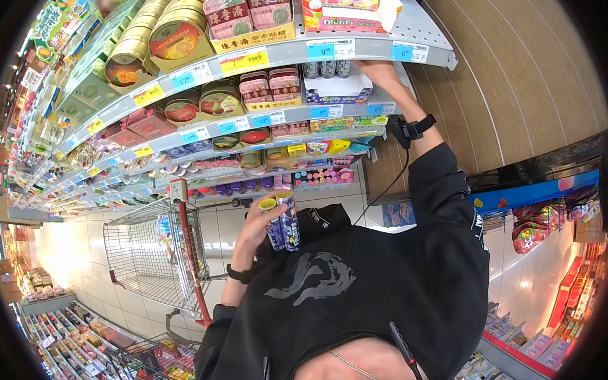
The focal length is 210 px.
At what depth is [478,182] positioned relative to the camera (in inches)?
20.23

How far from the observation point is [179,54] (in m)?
0.230

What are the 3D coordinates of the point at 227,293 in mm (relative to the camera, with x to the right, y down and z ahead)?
(-178, 243, 418)

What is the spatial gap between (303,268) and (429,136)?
1.215 feet

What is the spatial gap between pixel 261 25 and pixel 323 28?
0.098 meters

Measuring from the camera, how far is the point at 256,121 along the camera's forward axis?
481 mm

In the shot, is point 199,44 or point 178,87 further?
point 178,87

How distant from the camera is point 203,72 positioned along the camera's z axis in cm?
28.3

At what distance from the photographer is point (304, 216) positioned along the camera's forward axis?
0.608 m

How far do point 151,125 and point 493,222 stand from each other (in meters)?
1.149

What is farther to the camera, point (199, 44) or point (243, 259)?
point (243, 259)

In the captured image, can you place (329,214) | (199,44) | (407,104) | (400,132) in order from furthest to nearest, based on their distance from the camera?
(329,214) > (400,132) > (407,104) > (199,44)

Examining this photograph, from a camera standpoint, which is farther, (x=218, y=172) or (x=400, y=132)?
(x=218, y=172)

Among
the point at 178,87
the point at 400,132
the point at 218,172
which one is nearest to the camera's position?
the point at 178,87

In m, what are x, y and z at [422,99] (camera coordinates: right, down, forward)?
(0.442, -0.332, 0.619)

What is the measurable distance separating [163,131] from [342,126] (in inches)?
22.10

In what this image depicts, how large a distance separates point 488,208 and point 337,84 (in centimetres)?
62.0

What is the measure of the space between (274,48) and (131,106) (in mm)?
323

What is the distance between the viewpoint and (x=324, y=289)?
0.970 ft

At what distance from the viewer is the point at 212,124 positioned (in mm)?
467

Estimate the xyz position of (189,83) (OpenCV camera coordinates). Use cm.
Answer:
(-20.4, -19.1, 29.3)

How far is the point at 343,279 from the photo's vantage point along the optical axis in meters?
0.323

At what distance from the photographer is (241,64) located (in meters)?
0.284
